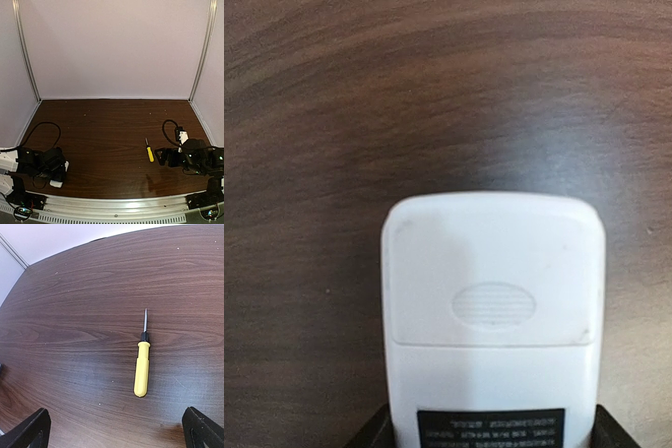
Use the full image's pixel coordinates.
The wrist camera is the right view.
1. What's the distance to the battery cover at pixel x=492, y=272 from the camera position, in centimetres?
approximately 7.5 centimetres
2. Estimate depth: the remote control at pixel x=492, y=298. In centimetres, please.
approximately 7.5 centimetres
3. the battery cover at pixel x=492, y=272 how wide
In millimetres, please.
approximately 34 millimetres
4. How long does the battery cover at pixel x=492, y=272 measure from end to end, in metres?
approximately 0.051 metres
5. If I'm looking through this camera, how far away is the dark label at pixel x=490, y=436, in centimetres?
approximately 7.5 centimetres
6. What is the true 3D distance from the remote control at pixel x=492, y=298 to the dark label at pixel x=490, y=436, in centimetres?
approximately 3.5 centimetres
